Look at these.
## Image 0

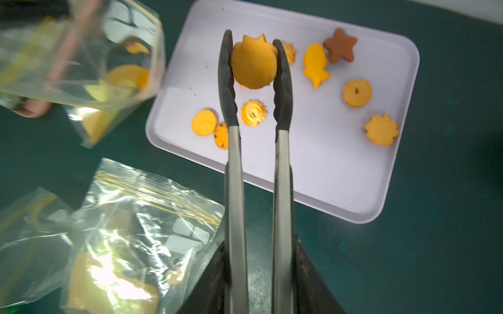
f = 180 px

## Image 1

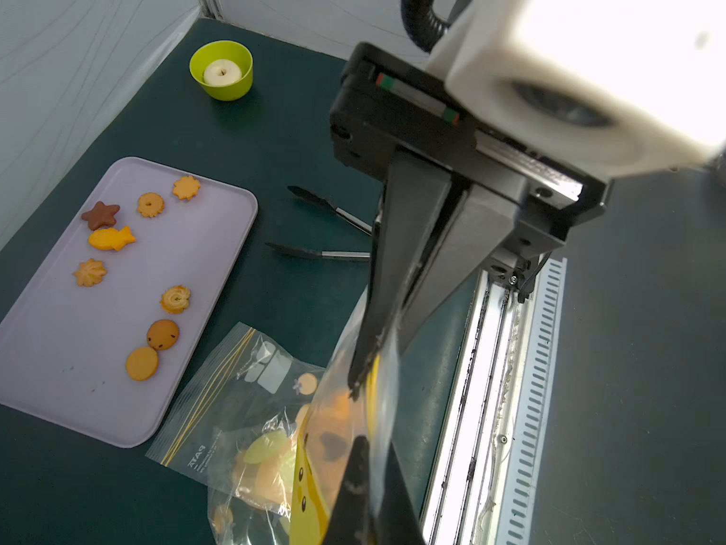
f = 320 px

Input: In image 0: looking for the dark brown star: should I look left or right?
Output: Right
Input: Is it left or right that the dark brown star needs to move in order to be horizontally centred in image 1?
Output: Right
